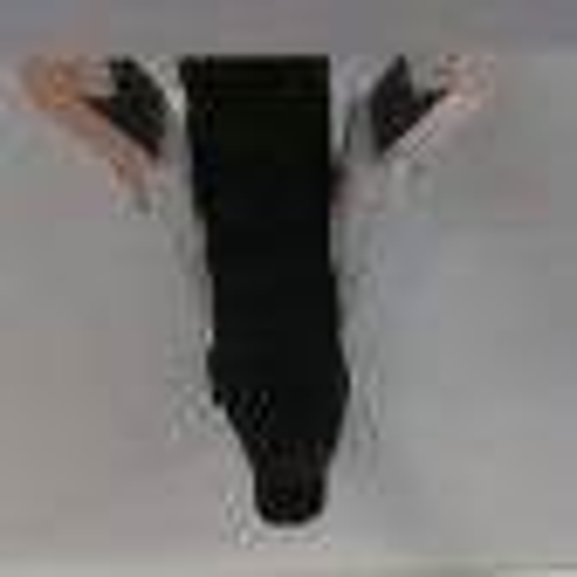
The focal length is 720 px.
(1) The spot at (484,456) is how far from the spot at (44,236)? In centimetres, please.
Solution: Straight-line distance, the spot at (44,236) to the spot at (484,456): 16.8 cm.
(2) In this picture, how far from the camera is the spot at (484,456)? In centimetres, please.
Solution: The distance between the lens and the spot at (484,456) is 26.1 cm.
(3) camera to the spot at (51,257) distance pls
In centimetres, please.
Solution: The distance between the lens and the spot at (51,257) is 22.9 cm.
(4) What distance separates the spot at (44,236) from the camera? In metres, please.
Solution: Measured from the camera, the spot at (44,236) is 0.226 m away.
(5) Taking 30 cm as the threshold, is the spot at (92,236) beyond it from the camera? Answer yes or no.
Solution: No.
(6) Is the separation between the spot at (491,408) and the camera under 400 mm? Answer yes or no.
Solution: Yes.
